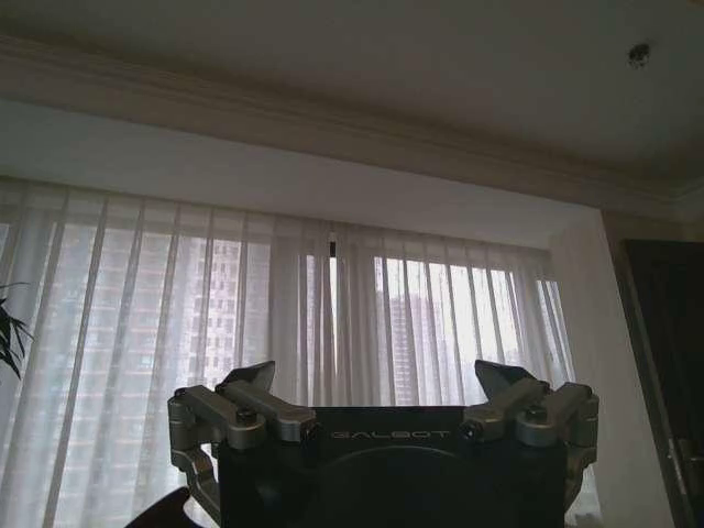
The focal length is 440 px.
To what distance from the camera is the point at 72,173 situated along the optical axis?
200.7 cm

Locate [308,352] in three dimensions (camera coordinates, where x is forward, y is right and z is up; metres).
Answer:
(2.467, -0.255, -0.480)

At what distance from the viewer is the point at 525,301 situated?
316.2 centimetres

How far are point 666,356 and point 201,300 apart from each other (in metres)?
2.330

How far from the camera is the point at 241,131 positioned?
175.9 centimetres

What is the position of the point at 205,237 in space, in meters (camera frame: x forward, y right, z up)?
(2.453, -0.838, 0.175)

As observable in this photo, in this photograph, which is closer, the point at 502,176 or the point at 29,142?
the point at 29,142

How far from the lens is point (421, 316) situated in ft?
9.257

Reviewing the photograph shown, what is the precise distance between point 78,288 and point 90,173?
0.580 m

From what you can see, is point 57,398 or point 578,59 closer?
point 578,59

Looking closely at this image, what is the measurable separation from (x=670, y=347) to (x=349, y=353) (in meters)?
1.625

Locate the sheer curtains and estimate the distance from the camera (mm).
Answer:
(132, 330), 2169 mm

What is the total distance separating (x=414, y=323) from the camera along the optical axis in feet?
9.142

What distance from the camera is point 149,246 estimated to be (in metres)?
2.325

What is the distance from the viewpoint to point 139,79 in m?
1.639

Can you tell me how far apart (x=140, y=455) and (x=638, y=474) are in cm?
237.6

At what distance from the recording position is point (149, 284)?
2266 millimetres

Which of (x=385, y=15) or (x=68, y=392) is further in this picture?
(x=68, y=392)
